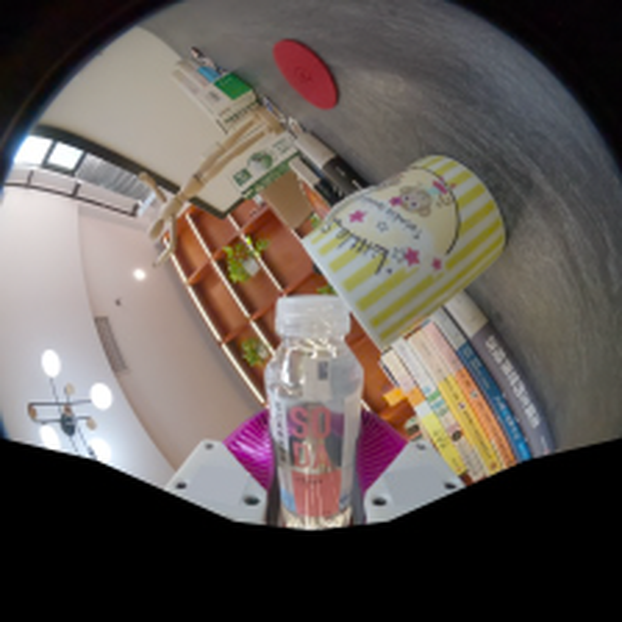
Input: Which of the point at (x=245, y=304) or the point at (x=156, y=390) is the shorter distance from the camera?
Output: the point at (x=156, y=390)
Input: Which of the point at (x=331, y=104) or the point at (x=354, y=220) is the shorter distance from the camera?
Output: the point at (x=354, y=220)
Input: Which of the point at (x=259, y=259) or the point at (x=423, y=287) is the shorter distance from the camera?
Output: the point at (x=423, y=287)
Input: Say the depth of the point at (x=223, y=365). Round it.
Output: 2.4 meters
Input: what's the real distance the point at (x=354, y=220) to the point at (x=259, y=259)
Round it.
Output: 2.3 meters
